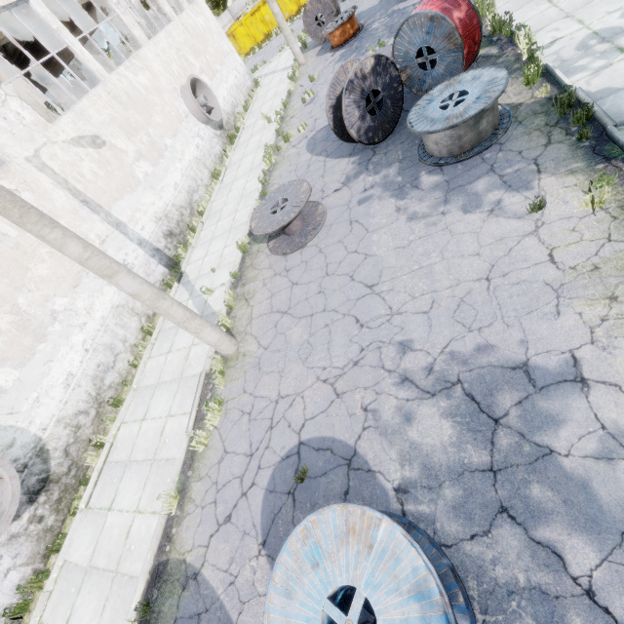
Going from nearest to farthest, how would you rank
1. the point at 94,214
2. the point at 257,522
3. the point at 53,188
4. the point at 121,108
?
1. the point at 257,522
2. the point at 53,188
3. the point at 94,214
4. the point at 121,108

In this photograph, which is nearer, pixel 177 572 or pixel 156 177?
pixel 177 572

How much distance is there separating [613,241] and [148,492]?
375 inches

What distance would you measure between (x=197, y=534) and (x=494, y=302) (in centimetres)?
642

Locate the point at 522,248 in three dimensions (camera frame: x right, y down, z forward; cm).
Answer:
(348, -106, 517)

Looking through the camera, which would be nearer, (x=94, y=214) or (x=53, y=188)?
(x=53, y=188)

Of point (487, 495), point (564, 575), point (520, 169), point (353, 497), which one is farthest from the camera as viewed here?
point (520, 169)

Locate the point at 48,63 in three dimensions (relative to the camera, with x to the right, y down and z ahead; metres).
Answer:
(-18.93, -17.81, 22.39)

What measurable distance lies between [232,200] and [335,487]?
11896 millimetres

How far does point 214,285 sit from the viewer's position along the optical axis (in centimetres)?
998

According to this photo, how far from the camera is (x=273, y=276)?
8.58 meters

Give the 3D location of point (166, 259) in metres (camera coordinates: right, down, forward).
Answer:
(-5.70, -2.04, 12.20)

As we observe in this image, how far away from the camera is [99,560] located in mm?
6418

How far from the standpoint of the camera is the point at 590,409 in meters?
3.65

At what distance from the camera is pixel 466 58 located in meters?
7.89

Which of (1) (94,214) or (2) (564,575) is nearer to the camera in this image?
(2) (564,575)

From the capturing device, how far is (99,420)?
8.86m

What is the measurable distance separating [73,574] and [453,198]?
11293 mm

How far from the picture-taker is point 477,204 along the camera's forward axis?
243 inches

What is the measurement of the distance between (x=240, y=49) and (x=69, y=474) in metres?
40.1

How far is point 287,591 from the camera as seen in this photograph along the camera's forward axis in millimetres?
3506

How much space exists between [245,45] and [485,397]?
136 ft

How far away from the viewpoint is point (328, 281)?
287 inches
